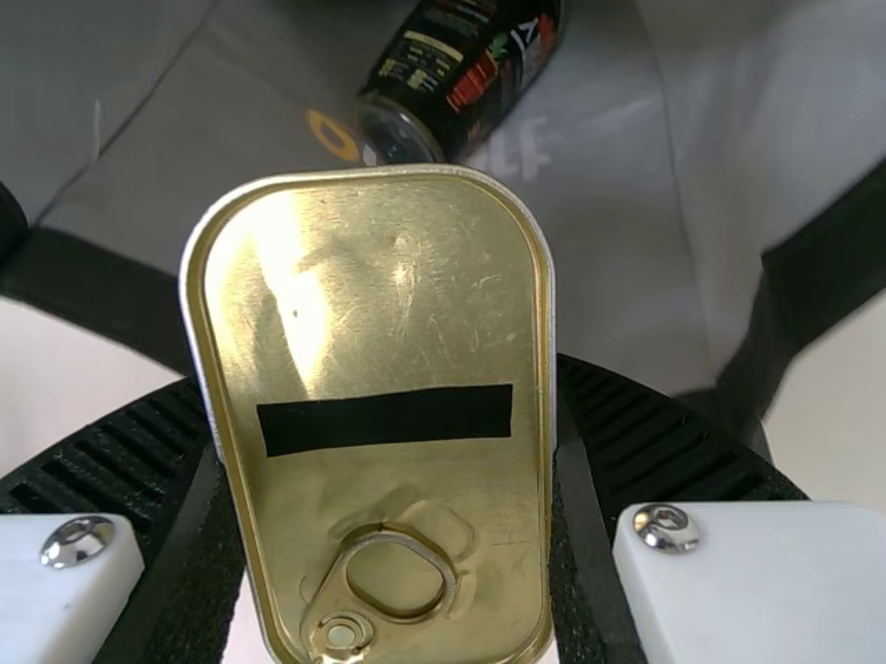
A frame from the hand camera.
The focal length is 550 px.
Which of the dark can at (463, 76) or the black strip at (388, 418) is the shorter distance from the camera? The black strip.
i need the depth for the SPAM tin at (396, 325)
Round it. 9 cm.
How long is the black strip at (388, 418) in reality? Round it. 4 cm.
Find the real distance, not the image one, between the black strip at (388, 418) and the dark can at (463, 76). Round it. 23 cm.
